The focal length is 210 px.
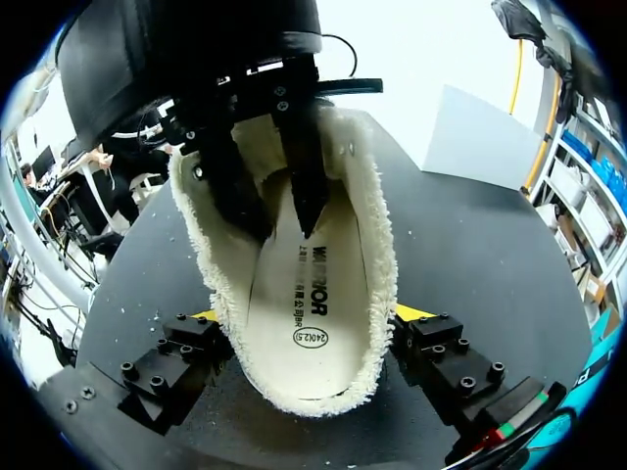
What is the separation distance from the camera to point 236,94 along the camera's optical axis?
0.071 meters

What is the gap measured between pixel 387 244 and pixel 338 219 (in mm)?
52

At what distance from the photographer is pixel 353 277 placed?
108 millimetres

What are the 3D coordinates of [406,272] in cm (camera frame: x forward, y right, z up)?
(14.8, 7.1, -3.1)

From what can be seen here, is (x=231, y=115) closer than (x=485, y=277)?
Yes

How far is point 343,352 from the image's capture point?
0.277 ft

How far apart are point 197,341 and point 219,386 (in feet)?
0.191

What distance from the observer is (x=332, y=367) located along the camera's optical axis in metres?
0.078

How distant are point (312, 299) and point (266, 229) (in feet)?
0.178

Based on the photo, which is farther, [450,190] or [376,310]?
[450,190]

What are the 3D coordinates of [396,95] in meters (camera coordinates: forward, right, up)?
(0.315, 0.158, 0.267)

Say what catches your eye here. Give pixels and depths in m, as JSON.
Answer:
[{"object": "fleece collar", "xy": [377, 256], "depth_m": 0.081}]

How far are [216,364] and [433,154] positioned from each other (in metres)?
0.327

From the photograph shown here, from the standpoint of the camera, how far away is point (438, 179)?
9.94 inches

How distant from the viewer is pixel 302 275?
0.114 m

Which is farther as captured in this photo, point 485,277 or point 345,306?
point 485,277

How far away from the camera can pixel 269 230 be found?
0.134 metres

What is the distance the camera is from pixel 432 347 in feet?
0.199
